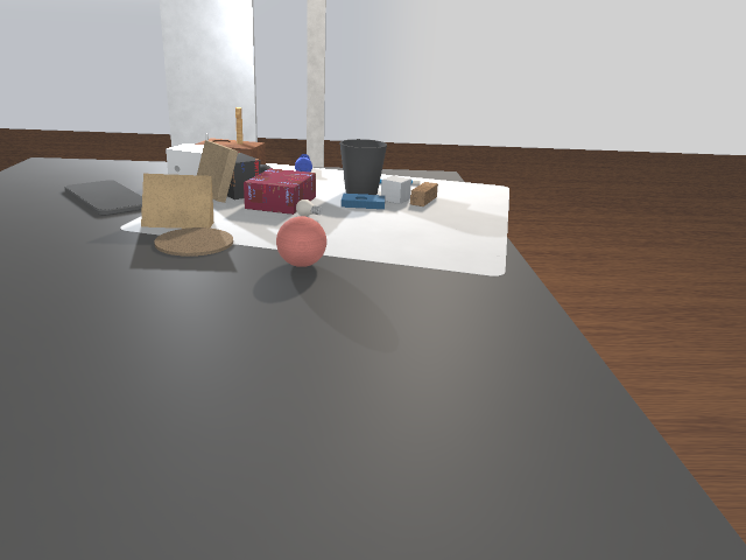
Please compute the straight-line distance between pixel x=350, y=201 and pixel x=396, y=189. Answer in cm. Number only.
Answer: 8
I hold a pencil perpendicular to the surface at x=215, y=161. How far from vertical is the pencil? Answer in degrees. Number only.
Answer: 71
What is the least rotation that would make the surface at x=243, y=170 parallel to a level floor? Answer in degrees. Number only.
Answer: 90
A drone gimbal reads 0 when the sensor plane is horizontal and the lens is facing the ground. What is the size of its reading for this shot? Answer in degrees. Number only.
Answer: 67
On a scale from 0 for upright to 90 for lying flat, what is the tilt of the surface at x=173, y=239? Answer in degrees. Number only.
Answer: 90
